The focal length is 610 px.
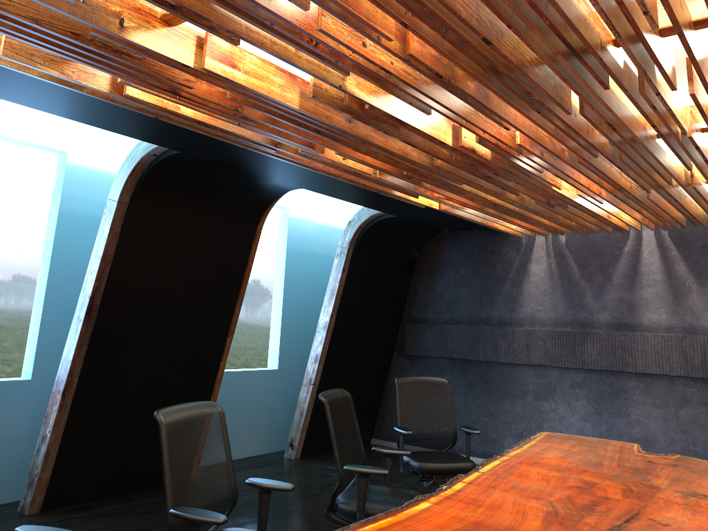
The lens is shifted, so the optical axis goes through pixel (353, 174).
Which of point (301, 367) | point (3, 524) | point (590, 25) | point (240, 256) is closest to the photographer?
point (590, 25)

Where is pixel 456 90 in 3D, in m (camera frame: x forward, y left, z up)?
(3.24, -0.55, 0.45)

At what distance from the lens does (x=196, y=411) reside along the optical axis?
3.36 meters

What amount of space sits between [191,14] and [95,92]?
1287 mm

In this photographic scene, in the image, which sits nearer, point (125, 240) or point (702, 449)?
point (125, 240)

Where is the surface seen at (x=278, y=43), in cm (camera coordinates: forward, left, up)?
(288, 36, 62)

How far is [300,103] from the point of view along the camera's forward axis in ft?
11.8

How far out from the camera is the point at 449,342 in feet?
27.8

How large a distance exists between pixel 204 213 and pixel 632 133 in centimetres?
397

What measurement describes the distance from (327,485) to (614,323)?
381cm

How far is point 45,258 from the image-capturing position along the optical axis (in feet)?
19.8

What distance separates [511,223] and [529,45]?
15.5 feet

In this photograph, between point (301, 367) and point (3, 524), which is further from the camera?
point (301, 367)

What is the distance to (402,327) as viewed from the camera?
9011 millimetres

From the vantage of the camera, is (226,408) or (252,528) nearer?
(252,528)

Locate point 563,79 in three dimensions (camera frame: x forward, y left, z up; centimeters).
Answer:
(300, -104, 47)

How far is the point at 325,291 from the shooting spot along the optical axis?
921cm

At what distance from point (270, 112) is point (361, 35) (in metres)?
1.05

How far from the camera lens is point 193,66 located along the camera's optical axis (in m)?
3.08

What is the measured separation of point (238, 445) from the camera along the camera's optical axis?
298 inches

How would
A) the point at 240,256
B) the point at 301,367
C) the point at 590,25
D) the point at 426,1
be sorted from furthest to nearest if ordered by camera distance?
1. the point at 301,367
2. the point at 240,256
3. the point at 590,25
4. the point at 426,1

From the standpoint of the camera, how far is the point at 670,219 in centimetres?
656

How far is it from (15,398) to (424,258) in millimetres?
5475
